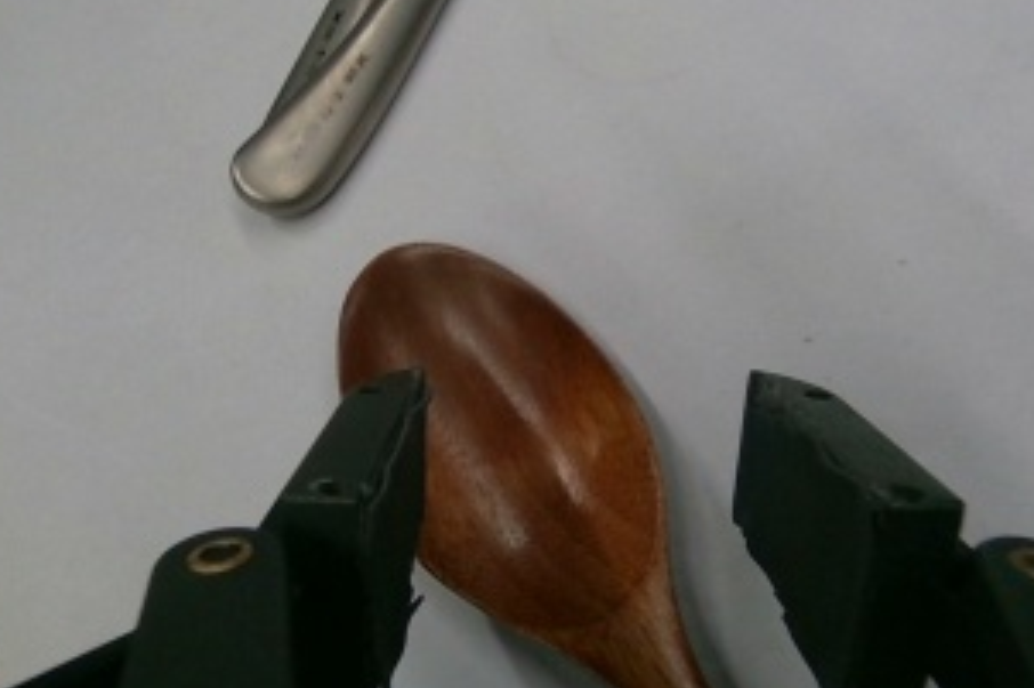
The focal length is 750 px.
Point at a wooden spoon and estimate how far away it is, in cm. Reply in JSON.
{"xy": [522, 456], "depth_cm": 10.9}
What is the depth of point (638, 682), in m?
0.097
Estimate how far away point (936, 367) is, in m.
0.118
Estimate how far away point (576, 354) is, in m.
0.114
